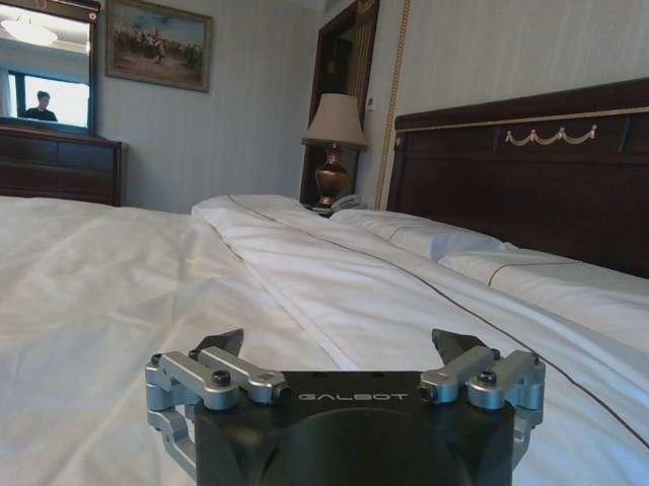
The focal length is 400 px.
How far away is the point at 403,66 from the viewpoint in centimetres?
229.3

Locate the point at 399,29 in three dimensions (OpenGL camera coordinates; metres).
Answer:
(0.471, 1.289, -2.358)

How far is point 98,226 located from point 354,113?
71.56 inches

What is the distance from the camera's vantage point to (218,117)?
3.520m

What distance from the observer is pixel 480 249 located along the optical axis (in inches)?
55.11

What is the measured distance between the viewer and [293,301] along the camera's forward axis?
2.065ft

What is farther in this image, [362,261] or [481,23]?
[481,23]

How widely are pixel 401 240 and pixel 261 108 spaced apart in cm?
263.2

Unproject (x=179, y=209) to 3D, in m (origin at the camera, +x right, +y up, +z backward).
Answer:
(-1.260, 0.324, -3.561)

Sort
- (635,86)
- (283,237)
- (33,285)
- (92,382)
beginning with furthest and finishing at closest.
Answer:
1. (635,86)
2. (283,237)
3. (33,285)
4. (92,382)

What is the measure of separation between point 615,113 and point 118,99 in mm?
3351

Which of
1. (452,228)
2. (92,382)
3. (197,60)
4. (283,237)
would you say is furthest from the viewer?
(197,60)

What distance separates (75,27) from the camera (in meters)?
2.987

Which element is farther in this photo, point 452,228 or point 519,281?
point 452,228

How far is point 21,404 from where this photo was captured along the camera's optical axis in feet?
1.182

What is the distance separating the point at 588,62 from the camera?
4.171ft

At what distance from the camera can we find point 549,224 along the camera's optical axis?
4.387ft

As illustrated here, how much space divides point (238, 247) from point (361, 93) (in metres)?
2.147

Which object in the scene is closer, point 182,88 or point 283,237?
point 283,237

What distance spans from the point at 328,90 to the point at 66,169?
2.238m

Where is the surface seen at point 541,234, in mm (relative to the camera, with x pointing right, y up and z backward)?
(764, 37, -1366)

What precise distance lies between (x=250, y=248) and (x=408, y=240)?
71.7 centimetres

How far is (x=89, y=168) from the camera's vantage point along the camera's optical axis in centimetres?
282.7
